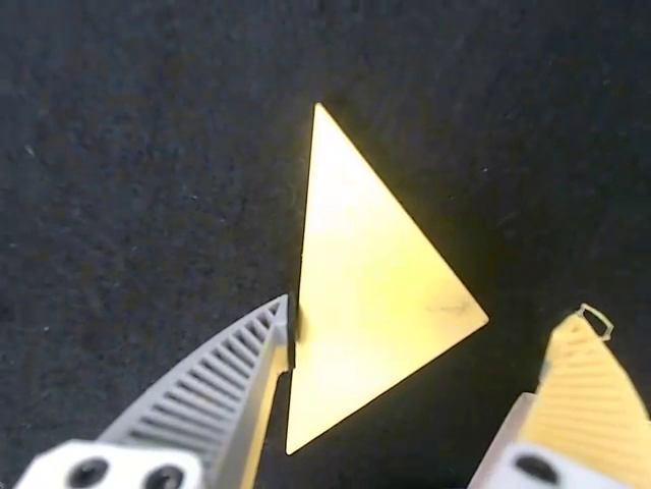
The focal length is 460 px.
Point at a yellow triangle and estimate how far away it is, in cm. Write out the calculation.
Pixel: (385, 306)
Endpoints: (300, 278), (469, 293)
Size in the image = √((469 - 300)² + (293 - 278)²) = 170 px
Actual size ≈ 4.1 cm
Distance from the camera = focal length × actual size / size in the image = 460 × 4.1 / 170 = 11.1 cm
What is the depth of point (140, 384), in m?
0.133
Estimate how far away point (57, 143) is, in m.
0.109
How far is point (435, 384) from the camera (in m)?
0.136
